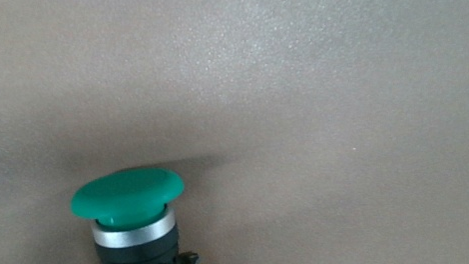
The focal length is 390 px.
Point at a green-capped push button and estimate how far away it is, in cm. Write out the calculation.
Position in the image: (123, 200)
Opposite edges: (73, 211), (182, 189)
Size in the image = √((182 − 73)² + (211 − 189)²) = 111 px
Actual size ≈ 3.7 cm
Depth = focal length × actual size ÷ size in the image = 390 × 3.7 ÷ 111 = 13.0 cm
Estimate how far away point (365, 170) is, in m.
0.15
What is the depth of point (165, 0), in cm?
13.6
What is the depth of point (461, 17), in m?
0.14
